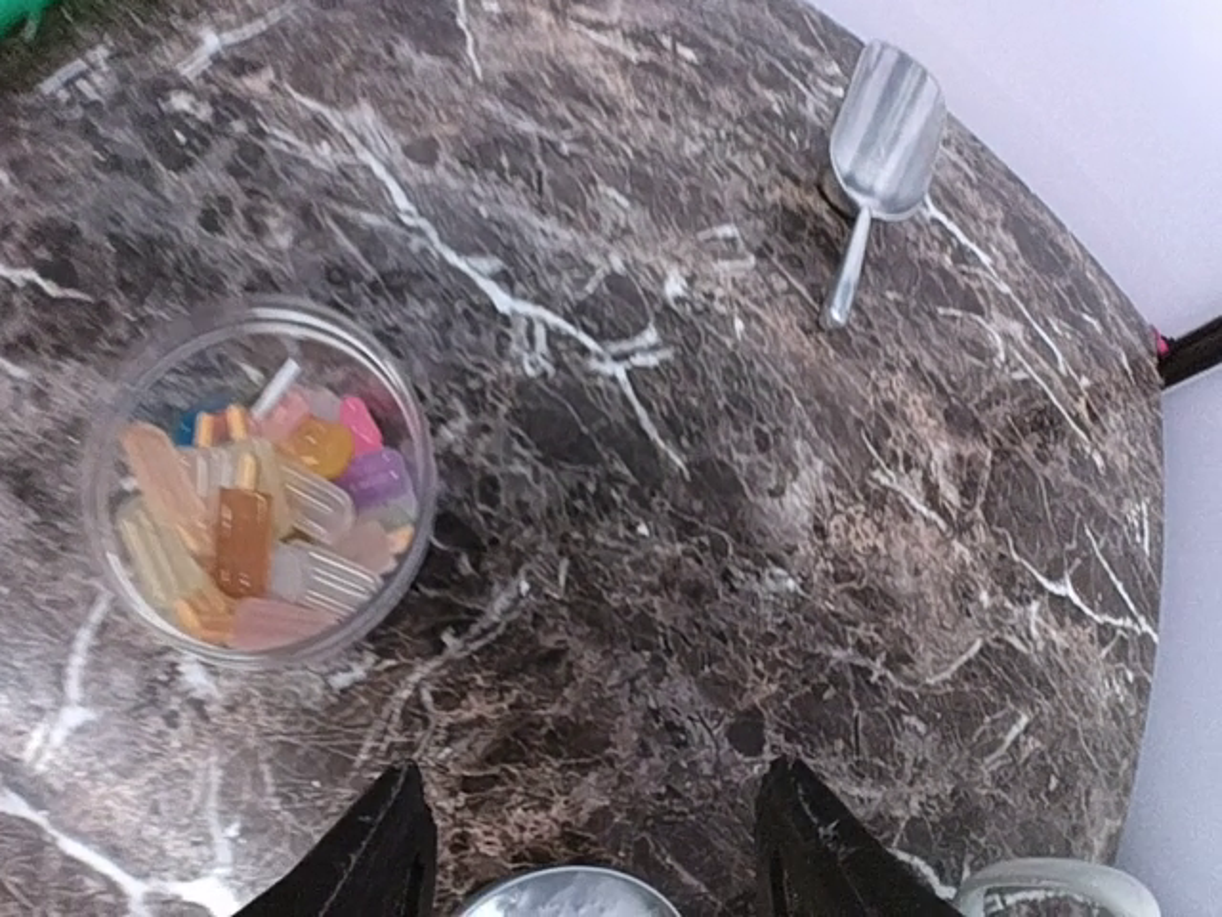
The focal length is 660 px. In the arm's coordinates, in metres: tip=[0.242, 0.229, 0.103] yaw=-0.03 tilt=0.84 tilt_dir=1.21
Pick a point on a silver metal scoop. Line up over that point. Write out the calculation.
Silver metal scoop: pixel (888, 125)
Spot straight below the gripper: (484, 739)
Gap right in the image ≈ 0.174 m
Gap up in the image ≈ 0.267 m
Image right, in the arm's axes = (cos(yaw), sin(yaw)) = (cos(-0.03), sin(-0.03)) = (1.000, -0.030)
Image up, in the arm's axes = (-sin(yaw), cos(yaw)) = (0.030, 1.000)
Move = gap right · image right + gap up · image up = 0.174 · (1.000, -0.030) + 0.267 · (0.030, 1.000) = (0.182, 0.262) m
Target = tip + move = (0.242, 0.229) + (0.182, 0.262) = (0.424, 0.491) m
Distance to move = √(0.182² + 0.262²) = 0.319 m
Lined up already (within 0.02 m)? 0.319 ≥ 0.02, so no
